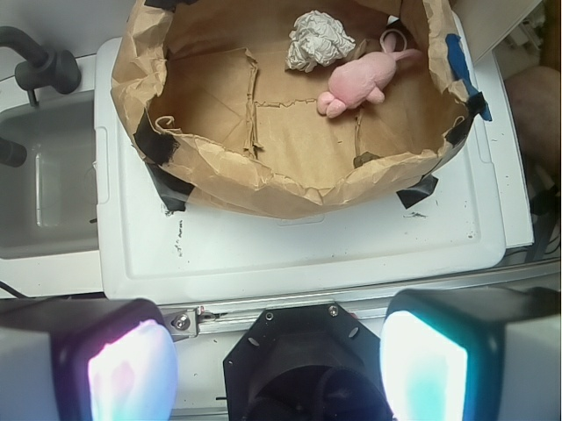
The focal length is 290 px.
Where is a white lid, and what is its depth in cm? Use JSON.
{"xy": [290, 249], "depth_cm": 28.7}
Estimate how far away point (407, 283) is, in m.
0.282
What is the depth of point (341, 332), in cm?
26.4
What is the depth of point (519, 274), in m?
0.281
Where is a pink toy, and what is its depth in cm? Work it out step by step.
Position in the image: (361, 81)
Edges: (320, 113), (407, 49)
Span in the image = √((407 - 320)² + (113 - 49)²) = 108 px
Real span ≈ 10.0 cm
Depth = focal length · real span / span in the image = 290 · 10.0 / 108 = 26.9 cm
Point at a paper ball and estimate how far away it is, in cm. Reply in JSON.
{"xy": [318, 39], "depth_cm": 25.8}
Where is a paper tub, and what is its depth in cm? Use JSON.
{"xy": [262, 189], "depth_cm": 16.7}
